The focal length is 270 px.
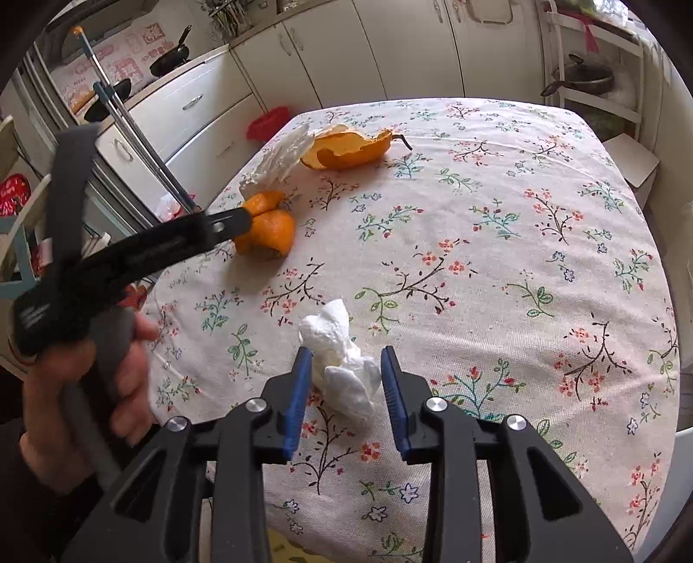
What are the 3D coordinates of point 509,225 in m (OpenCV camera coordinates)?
(0.109, -0.043, 0.149)

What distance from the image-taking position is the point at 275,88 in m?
1.08

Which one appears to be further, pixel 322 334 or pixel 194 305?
pixel 194 305

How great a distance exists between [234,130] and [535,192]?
1.65 m

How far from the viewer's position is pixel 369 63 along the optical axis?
0.84 metres

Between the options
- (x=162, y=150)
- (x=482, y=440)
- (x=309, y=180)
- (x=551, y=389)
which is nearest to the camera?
(x=482, y=440)

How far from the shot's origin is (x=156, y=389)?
177 millimetres

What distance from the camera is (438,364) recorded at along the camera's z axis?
0.404 feet

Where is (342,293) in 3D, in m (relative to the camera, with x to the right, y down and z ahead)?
(-0.002, 0.002, 0.167)

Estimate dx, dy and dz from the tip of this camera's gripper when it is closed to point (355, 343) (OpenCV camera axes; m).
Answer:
(0.004, -0.007, 0.017)

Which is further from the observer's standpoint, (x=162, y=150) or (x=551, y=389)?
(x=162, y=150)

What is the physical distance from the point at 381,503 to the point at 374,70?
130.9 centimetres

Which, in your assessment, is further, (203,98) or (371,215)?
(203,98)

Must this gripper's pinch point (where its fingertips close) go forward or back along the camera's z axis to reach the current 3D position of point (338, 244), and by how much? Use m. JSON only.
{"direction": "forward", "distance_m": 0.063}

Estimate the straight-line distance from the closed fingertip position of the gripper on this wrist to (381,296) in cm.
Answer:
4.7

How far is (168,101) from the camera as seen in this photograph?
850 millimetres

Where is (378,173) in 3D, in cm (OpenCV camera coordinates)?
(3.0, -10.5, 22.4)

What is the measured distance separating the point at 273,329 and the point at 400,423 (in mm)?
117

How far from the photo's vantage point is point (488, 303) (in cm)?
13.0

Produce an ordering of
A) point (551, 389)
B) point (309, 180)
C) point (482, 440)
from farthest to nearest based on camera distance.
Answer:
point (309, 180), point (551, 389), point (482, 440)

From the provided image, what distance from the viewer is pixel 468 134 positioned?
218 mm

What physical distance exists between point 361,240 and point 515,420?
0.15 meters

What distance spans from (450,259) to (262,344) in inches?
5.16

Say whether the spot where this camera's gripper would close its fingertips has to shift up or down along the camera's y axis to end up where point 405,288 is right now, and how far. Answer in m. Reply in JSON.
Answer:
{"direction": "up", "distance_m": 0.037}

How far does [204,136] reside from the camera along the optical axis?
1.12 m

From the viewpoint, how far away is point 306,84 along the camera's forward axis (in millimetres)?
1018

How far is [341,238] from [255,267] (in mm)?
76
